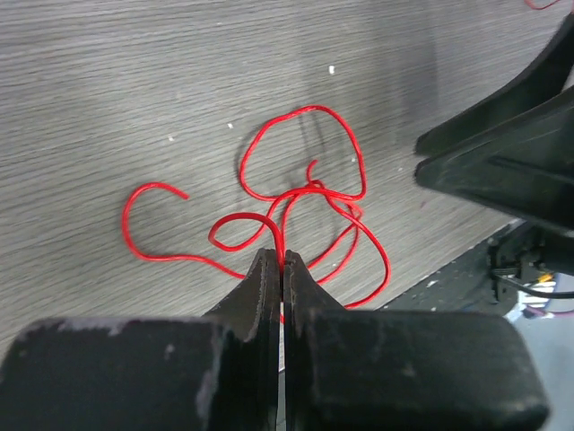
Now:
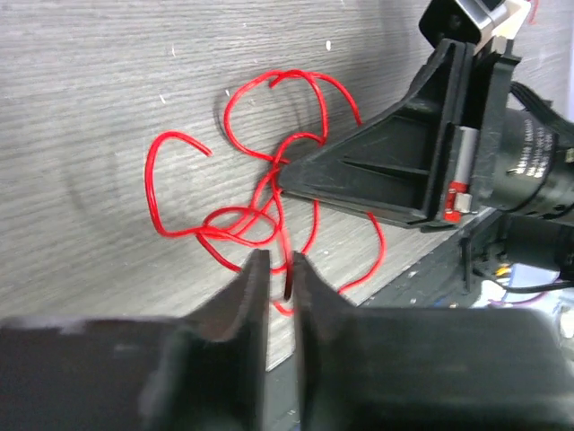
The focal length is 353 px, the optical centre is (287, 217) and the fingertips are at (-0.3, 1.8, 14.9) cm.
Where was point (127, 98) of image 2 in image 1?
[140, 140]
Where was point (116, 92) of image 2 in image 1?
[130, 136]
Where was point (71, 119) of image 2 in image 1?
[93, 162]
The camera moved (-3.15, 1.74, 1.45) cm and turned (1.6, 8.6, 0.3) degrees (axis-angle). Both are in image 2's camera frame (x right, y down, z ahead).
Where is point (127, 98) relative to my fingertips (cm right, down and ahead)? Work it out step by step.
Same point in image 1: (140, 140)
Lens distortion: small
Corrected for the turn = (140, 140) rotated by (-1.6, -8.6, -0.3) degrees = (74, 146)
Disparity in x = 74 - 127 = -53 px
Pixels from centre = 74 - 287 = -213 px
Depth = (focal length · move right - pixels from centre · move ahead) / disparity = (353 · (-3.15) - (-213) · 1.45) / (-53) = (-1111.95 - (-308.85)) / (-53) = -803.1 / (-53) = 15.2 cm
Right of the camera = (x - centre x) · depth / focal length = (127 - 287) · 15.2 / 353 = -6.9 cm
Down from the camera = (y - centre y) · depth / focal length = (98 - 217) · 15.2 / 353 = -5.1 cm
Offset = (right, down, depth) - fingertips = (-6.9, -5.1, 15.2) - (-0.3, 1.8, 14.9) = (-6.6, -6.9, 0.3) cm
Would the fingertips close on that exact spot? no
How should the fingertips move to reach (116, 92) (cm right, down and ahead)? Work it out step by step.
Same point in image 1: (130, 136)
Lens distortion: small
Corrected for the turn = (130, 136) rotated by (-1.6, -8.6, -0.3) degrees = (62, 141)
Disparity in x = 62 - 116 = -54 px
Pixels from centre = 62 - 287 = -225 px
Depth = (focal length · move right - pixels from centre · move ahead) / disparity = (353 · (-3.15) - (-225) · 1.45) / (-54) = (-1111.95 - (-326.25)) / (-54) = -785.7 / (-54) = 14.6 cm
Right of the camera = (x - centre x) · depth / focal length = (116 - 287) · 14.6 / 353 = -7.1 cm
Down from the camera = (y - centre y) · depth / focal length = (92 - 217) · 14.6 / 353 = -5.2 cm
Offset = (right, down, depth) - fingertips = (-7.1, -5.2, 14.6) - (-0.3, 1.8, 14.9) = (-6.8, -7.0, -0.3) cm
Would the fingertips close on that exact spot? no
